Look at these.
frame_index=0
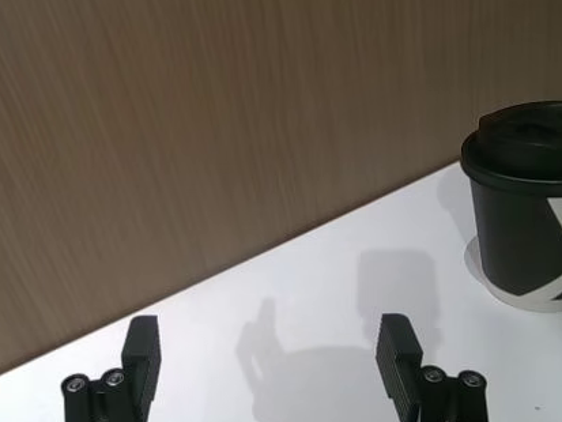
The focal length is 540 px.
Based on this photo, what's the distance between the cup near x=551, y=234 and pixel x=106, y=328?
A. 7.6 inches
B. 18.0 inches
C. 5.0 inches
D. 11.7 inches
D
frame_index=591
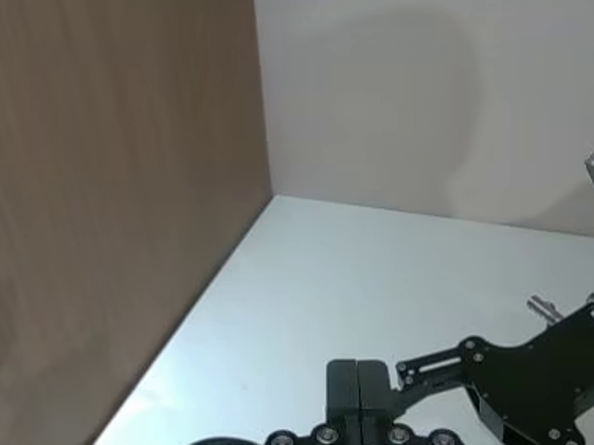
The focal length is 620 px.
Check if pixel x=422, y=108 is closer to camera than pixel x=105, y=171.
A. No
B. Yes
A
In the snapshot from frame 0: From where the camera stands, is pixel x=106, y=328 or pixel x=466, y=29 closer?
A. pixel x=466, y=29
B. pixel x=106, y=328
B
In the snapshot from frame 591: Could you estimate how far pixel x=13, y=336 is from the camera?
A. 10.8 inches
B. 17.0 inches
B
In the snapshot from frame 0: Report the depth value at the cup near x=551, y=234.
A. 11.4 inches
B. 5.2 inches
A
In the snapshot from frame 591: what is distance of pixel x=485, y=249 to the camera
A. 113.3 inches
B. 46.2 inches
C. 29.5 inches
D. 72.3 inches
C
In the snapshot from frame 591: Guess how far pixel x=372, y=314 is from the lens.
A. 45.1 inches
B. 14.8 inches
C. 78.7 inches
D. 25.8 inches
D
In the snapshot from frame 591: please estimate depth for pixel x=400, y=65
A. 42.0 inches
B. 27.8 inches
B
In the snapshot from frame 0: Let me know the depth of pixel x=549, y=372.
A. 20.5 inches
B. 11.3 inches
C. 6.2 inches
B
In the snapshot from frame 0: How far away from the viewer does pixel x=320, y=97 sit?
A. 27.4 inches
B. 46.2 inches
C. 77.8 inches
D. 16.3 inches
D
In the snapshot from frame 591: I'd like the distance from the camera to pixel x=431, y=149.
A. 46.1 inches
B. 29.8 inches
B
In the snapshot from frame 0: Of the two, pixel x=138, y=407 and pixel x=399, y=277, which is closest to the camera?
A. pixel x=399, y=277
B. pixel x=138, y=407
B
